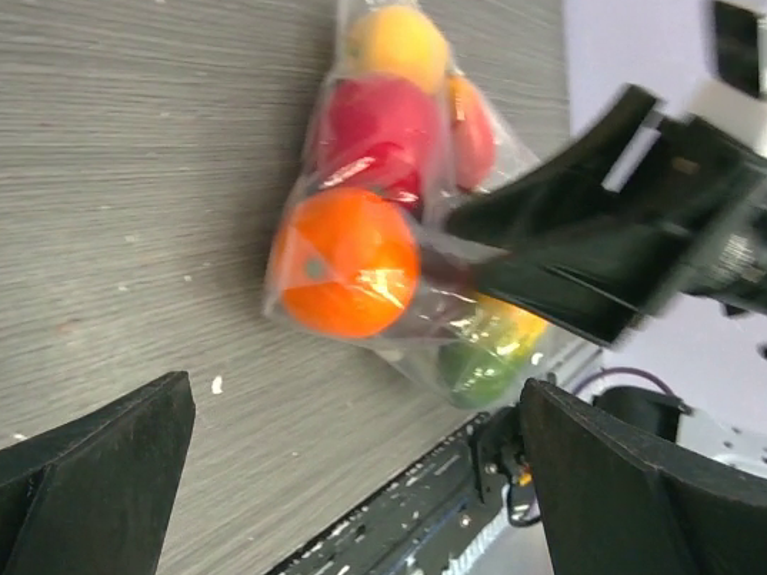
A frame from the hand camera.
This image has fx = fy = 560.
Query: Is the yellow fruit near x=394, y=42 to your left, gripper-wise?
Result: nope
Query: Quick check: fingertips to the yellow fruit near x=394, y=42, along the approach axis, how far? No need to be exact. Write numbers in words.
Result: twenty-five centimetres
